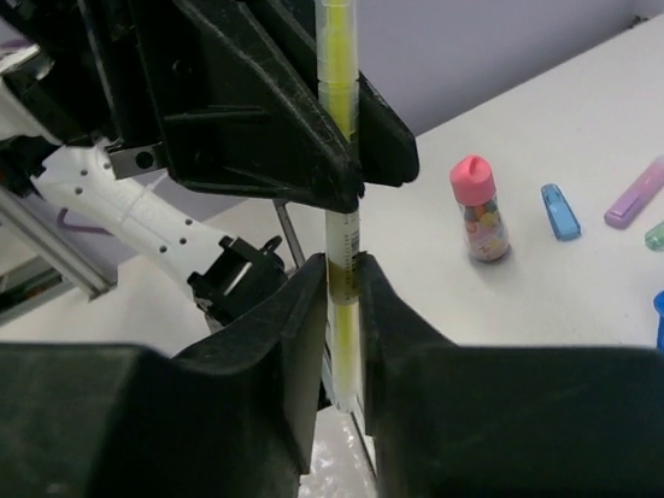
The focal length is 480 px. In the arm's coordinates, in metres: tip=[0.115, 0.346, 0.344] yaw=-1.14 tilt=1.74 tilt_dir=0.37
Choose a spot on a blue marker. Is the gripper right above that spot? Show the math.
Blue marker: pixel (564, 223)
Where the gripper would land: (341, 265)
Error right in the image ≈ 0.136 m
Error up in the image ≈ 0.285 m
Image right, in the arm's axes = (cos(yaw), sin(yaw)) = (cos(-1.14), sin(-1.14)) = (0.418, -0.909)
Image up, in the arm's axes = (-sin(yaw), cos(yaw)) = (0.909, 0.418)
Move = error right × image right + error up × image up = 0.136 × (0.418, -0.909) + 0.285 × (0.909, 0.418) = (0.316, -0.004) m
Target = tip + move = (0.115, 0.346) + (0.316, -0.004) = (0.431, 0.342) m
Distance to move = √(0.316² + (-0.004)²) = 0.316 m
Lined up (within 0.02 m)? 0.316 ≥ 0.02, so no
